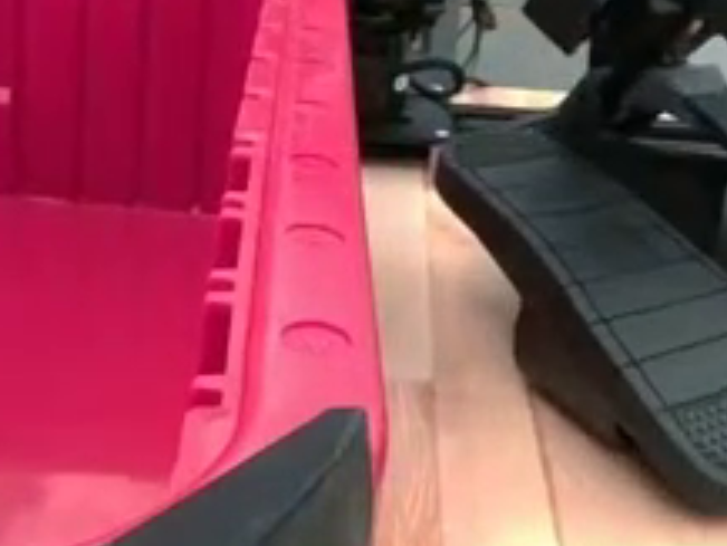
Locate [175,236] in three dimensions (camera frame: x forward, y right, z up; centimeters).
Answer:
(62.6, -10.1, 2.1)

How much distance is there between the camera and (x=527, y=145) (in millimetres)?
571

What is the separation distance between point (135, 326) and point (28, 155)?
0.161 m

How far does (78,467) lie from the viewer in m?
0.441

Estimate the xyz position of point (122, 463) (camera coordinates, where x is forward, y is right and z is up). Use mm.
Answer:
(444, -92, -75)

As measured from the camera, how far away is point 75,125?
636 mm

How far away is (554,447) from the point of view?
1.570ft

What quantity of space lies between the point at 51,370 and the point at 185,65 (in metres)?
0.198

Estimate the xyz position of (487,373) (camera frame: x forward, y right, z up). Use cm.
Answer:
(53.3, 6.2, -4.9)

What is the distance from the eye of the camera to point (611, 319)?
0.464 metres

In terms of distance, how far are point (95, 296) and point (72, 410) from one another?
100 millimetres

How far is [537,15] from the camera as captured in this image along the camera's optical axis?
54.3 cm

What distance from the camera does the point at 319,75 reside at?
9.44 inches

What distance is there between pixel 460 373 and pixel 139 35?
10.11 inches

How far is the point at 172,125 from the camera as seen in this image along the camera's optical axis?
0.632 m

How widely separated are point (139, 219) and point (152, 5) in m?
0.120

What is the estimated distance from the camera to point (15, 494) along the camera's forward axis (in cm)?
42.4
